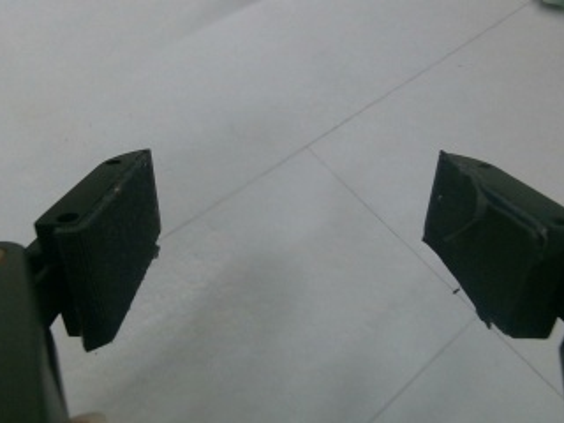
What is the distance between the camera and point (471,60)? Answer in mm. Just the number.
197
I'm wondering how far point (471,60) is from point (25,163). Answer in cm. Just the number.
21.7
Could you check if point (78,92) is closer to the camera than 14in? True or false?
true
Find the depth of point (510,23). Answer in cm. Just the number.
21.1
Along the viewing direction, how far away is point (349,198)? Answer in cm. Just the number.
15.7
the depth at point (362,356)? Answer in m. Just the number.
0.127
